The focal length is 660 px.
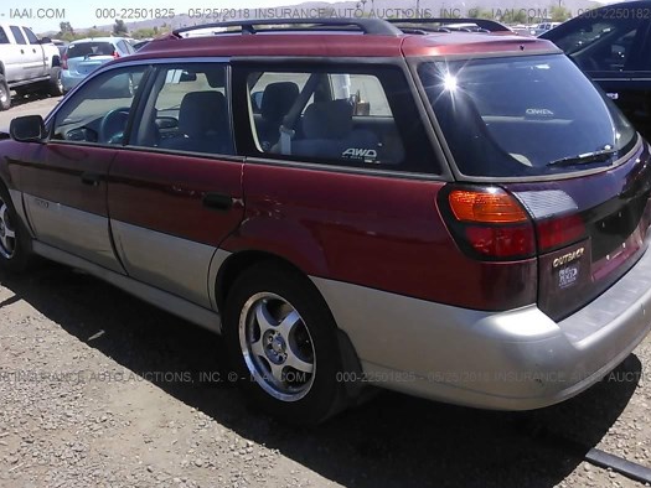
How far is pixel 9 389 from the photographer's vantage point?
3540 mm

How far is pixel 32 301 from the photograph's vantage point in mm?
4636

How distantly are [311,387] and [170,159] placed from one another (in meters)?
1.42

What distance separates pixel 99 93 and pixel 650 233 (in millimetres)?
3547

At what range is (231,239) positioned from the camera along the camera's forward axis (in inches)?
121

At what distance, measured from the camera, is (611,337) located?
101 inches

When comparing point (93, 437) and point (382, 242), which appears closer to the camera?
point (382, 242)

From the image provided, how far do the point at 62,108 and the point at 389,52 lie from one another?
8.82 ft

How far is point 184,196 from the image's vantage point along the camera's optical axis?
10.9 feet

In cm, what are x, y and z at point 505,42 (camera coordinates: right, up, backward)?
(81, 91, -295)

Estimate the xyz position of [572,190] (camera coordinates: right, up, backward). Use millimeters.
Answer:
(950, 208, -2519)

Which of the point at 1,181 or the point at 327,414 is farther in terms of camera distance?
the point at 1,181

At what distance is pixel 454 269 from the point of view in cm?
236

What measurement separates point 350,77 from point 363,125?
23 cm

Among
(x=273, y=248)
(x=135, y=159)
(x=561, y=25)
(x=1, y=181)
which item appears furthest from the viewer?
(x=561, y=25)

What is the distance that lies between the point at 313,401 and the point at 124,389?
3.84 ft

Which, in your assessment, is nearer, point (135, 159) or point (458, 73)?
point (458, 73)

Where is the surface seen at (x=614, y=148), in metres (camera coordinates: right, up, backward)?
(1.30, 0.43, -2.94)

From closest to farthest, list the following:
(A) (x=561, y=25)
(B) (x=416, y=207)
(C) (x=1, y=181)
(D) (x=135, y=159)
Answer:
(B) (x=416, y=207), (D) (x=135, y=159), (C) (x=1, y=181), (A) (x=561, y=25)

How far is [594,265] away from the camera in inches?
104

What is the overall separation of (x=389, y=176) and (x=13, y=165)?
11.1 ft

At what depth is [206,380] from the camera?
358 centimetres

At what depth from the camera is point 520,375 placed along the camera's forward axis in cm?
234
